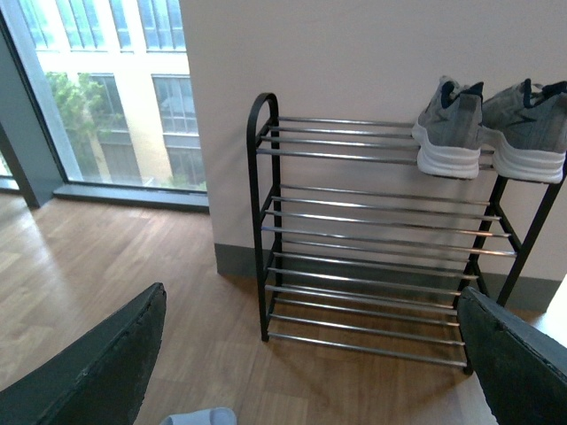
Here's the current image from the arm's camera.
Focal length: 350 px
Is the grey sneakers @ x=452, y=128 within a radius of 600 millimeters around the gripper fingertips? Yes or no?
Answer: Yes.
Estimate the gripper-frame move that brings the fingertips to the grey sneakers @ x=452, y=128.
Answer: 214 millimeters to the right / 62 millimeters down / 387 millimeters forward.
